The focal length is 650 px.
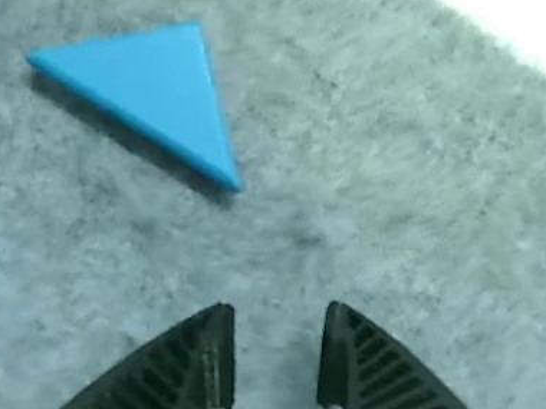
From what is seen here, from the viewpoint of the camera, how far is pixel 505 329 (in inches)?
5.35

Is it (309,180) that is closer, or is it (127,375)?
(127,375)

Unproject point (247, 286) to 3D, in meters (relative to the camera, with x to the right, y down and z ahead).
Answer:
(-0.005, 0.016, 0.130)

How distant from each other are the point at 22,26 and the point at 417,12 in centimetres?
8.2

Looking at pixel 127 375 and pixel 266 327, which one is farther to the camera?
pixel 266 327

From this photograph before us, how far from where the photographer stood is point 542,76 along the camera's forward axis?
0.473 ft

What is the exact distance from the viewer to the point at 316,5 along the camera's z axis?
0.14 m

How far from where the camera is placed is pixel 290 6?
0.14 m

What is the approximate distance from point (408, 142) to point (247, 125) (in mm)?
35

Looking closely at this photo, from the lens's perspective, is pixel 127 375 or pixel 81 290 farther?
pixel 81 290

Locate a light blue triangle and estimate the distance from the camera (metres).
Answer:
(147, 89), 0.122 metres

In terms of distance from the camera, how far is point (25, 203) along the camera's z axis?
125 mm

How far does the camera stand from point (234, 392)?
127mm

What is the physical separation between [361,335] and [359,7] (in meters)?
0.07

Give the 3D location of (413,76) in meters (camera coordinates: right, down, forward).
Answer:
(0.030, -0.028, 0.140)

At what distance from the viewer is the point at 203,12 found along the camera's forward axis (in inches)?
5.29

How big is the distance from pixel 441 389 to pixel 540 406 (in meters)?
0.05

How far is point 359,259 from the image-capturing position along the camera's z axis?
13.3cm
